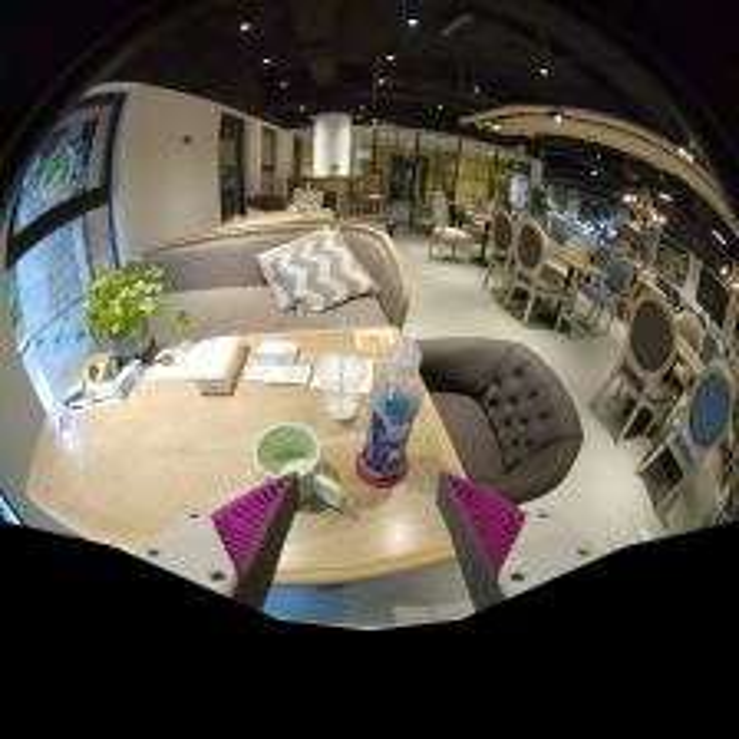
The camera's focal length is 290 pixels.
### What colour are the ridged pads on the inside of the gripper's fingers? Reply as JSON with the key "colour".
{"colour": "magenta"}

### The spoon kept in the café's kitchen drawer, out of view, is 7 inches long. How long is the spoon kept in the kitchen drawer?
The spoon in the kitchen drawer is 7 inches long.

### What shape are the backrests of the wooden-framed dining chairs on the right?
Rounded ovals

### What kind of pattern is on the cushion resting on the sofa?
The cushion has a grey and white zigzag pattern.

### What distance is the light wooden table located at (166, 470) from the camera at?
1.3ft

